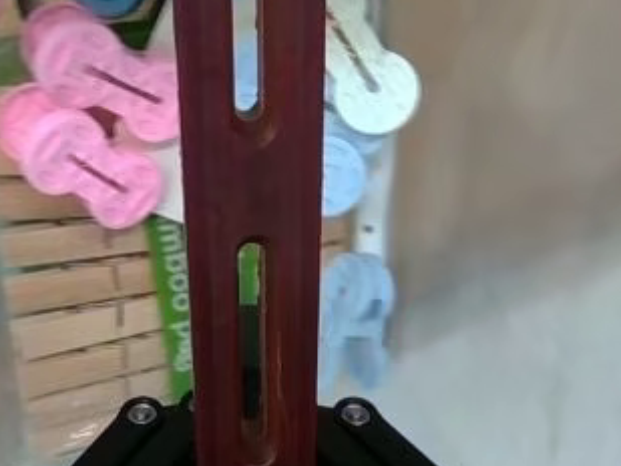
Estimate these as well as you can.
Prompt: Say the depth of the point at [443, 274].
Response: approx. 41.6 cm

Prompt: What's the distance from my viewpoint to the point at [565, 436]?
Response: approx. 44.4 cm

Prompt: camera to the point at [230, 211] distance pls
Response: approx. 11.0 cm

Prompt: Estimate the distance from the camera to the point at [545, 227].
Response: approx. 42.3 cm

